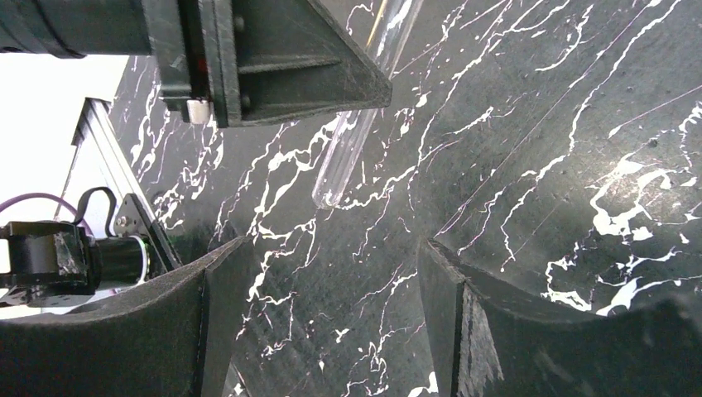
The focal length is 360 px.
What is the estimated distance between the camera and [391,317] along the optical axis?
0.255 metres

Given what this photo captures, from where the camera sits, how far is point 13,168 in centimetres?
58.7

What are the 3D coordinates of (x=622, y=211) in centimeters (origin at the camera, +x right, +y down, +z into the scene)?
(13.8, 0.5, 18.0)

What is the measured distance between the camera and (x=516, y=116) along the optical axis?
211 mm

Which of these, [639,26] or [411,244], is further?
[411,244]

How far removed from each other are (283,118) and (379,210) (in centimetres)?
12.4

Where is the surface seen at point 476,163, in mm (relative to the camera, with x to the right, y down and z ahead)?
(78, -24, 224)

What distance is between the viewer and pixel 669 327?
0.037m

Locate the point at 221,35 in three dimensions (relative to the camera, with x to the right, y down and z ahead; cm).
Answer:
(-4.6, -5.9, 12.6)

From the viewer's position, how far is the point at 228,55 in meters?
0.130

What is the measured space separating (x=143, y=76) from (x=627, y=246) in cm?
55.9

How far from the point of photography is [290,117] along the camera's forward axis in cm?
16.0

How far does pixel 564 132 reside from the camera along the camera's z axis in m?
0.197

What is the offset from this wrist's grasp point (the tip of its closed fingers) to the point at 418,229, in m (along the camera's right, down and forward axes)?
(0.053, 0.001, 0.096)

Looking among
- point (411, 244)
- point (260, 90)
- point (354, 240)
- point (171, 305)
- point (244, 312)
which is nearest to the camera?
point (171, 305)

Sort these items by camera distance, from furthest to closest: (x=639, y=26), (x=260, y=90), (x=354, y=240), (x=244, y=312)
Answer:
(x=244, y=312) → (x=354, y=240) → (x=639, y=26) → (x=260, y=90)

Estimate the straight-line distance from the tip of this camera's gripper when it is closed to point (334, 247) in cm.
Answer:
13.9

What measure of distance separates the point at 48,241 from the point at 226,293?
356mm

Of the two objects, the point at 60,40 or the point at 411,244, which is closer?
the point at 60,40

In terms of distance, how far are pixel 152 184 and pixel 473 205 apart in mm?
410

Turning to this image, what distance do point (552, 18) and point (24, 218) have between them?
0.809 m

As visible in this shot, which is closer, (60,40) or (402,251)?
(60,40)

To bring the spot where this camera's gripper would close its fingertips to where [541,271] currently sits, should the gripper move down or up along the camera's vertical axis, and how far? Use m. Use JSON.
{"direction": "down", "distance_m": 0.022}

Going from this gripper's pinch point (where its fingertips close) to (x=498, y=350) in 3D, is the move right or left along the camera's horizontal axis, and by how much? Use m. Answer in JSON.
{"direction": "right", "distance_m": 0.037}

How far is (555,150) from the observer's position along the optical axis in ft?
0.652

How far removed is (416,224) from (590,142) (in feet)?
0.363

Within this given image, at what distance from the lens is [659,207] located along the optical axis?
17.2 cm
